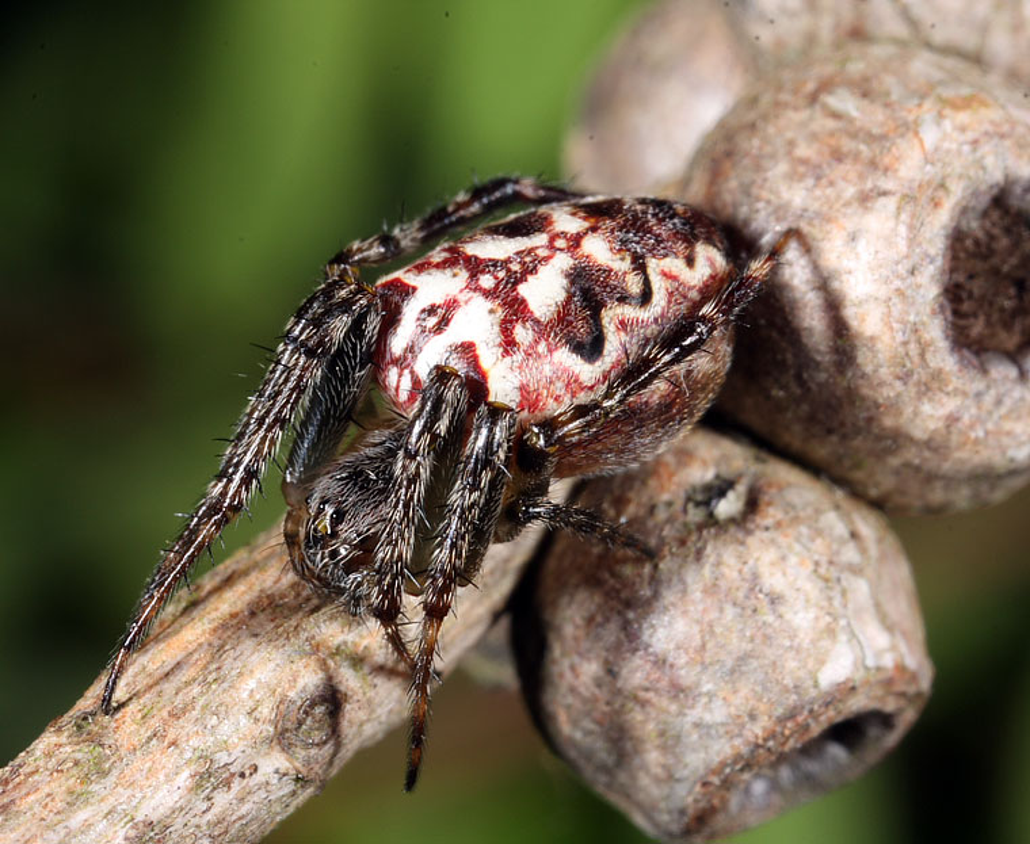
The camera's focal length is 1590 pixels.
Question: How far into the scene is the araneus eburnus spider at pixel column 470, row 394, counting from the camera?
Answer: ~0.023 m

